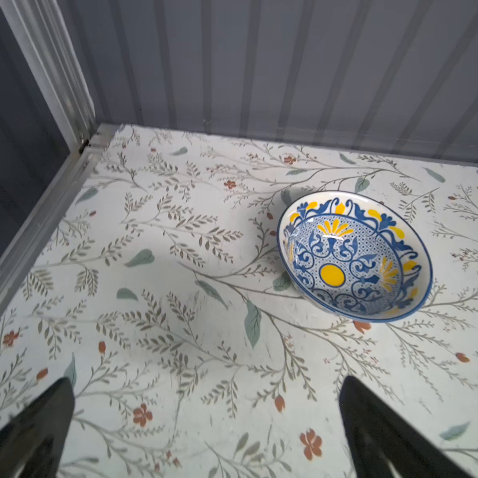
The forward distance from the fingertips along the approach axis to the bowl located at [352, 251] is 17 centimeters.
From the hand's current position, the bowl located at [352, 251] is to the right.
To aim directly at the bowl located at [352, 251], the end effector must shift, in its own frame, down.
